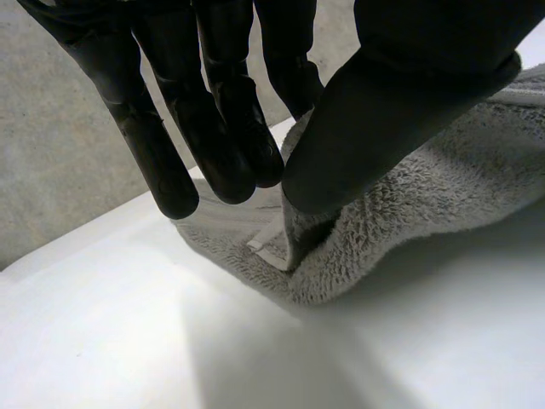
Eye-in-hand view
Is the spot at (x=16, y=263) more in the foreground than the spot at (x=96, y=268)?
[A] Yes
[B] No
B
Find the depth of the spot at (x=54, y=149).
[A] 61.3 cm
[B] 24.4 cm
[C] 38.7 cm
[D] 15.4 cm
A
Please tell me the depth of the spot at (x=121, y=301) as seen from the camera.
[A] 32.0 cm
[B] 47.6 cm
A
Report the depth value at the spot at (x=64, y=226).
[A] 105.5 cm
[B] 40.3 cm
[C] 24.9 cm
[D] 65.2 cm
D
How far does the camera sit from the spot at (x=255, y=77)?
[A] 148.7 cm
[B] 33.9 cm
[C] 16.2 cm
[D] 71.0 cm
D
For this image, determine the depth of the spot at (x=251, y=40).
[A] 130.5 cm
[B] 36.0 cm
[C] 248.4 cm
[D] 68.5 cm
D
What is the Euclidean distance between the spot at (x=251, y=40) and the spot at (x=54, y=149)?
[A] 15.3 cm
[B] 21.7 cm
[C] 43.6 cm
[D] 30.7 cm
C
